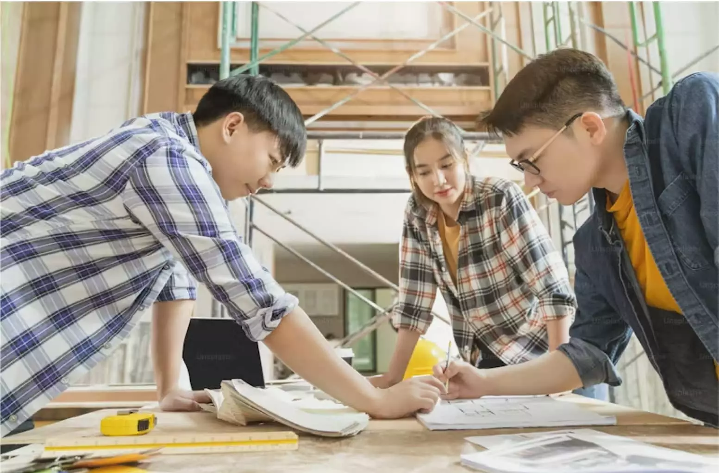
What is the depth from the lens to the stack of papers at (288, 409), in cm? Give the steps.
Edges: (206, 390), (369, 422)
True span across the view ≈ 20.5 cm
Span in the image = √((369 - 206)² + (422 - 390)²) = 166 px
Focal length ≈ 510 px
Distance = focal length × true span / span in the image = 510 × 20.5 / 166 = 63.0 cm
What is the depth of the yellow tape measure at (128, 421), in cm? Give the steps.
Edges: (99, 425), (156, 421)
True span across the view ≈ 6.5 cm
Span in the image = √((156 - 99)² + (425 - 421)²) = 57 px
Distance = focal length × true span / span in the image = 510 × 6.5 / 57 = 58.2 cm
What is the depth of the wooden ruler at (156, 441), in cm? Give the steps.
Edges: (44, 446), (298, 441)
True span across the view ≈ 26.3 cm
Span in the image = √((298 - 44)² + (446 - 441)²) = 254 px
Distance = focal length × true span / span in the image = 510 × 26.3 / 254 = 52.8 cm
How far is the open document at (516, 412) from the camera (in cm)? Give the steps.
Edges: (420, 422), (613, 416)
True span across the view ≈ 26.5 cm
Span in the image = √((613 - 420)² + (422 - 416)²) = 193 px
Distance = focal length × true span / span in the image = 510 × 26.5 / 193 = 70.0 cm
